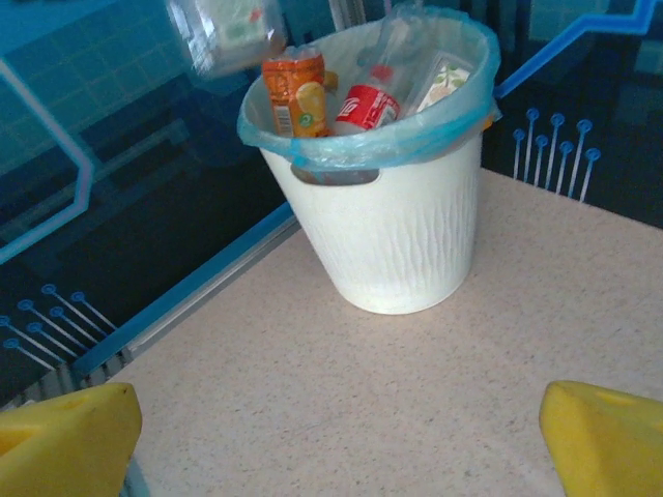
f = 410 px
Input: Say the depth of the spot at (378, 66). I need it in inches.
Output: It's about 19.3 in away.
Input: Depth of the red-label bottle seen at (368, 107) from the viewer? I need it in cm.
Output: I'd estimate 42.5 cm.
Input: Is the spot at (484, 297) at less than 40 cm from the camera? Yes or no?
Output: No.
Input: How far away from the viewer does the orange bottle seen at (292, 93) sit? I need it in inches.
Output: The camera is 16.1 in from the orange bottle seen at (292, 93).
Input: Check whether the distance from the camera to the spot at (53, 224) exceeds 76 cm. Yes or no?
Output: No.
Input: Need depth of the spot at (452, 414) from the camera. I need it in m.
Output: Looks like 0.455 m.
